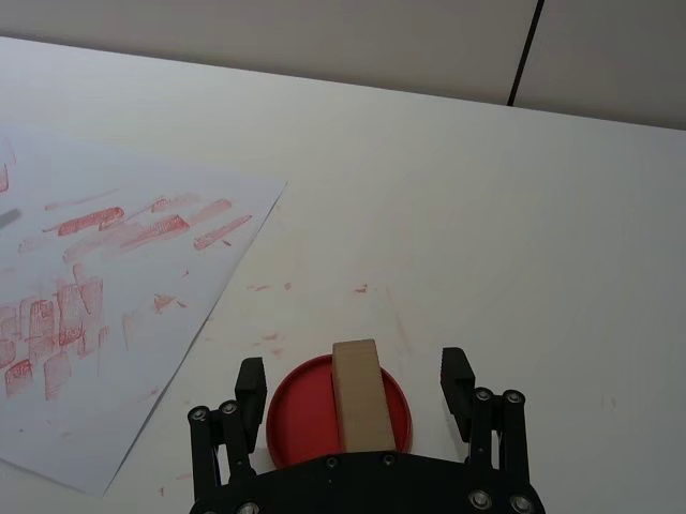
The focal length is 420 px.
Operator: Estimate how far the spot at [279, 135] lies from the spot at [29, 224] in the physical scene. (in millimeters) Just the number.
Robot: 190
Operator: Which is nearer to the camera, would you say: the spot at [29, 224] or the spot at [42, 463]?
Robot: spot at [42, 463]
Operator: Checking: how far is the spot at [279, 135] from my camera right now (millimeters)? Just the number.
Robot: 345
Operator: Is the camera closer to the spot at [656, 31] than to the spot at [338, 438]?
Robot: nope
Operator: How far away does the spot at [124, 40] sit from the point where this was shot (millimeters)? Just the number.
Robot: 441
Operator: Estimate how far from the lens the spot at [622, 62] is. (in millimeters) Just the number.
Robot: 332
